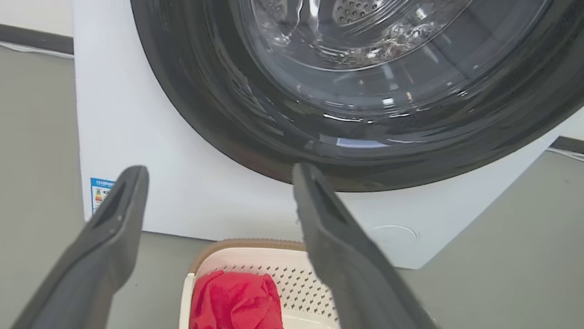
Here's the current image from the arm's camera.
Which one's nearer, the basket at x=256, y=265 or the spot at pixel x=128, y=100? The spot at pixel x=128, y=100
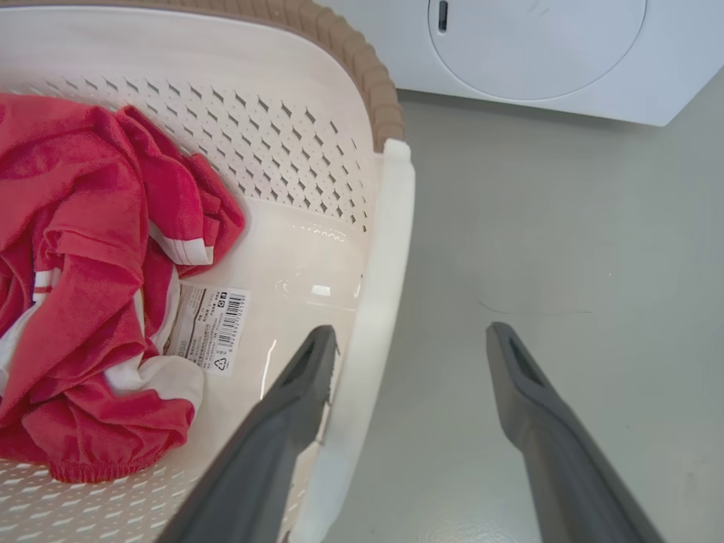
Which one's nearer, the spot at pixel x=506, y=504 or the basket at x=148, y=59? The basket at x=148, y=59
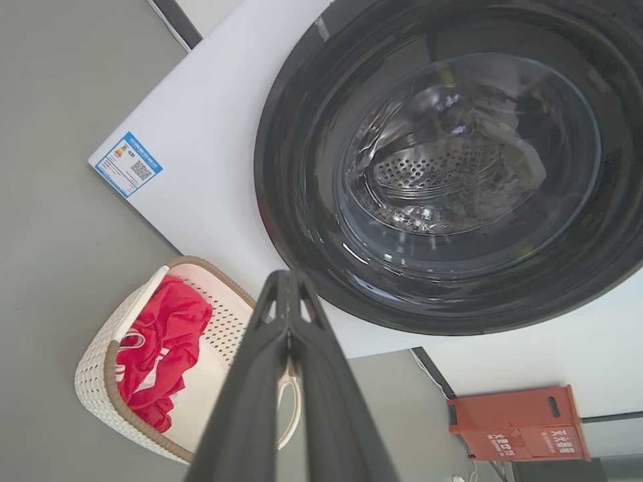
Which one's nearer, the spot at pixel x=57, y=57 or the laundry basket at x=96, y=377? The laundry basket at x=96, y=377
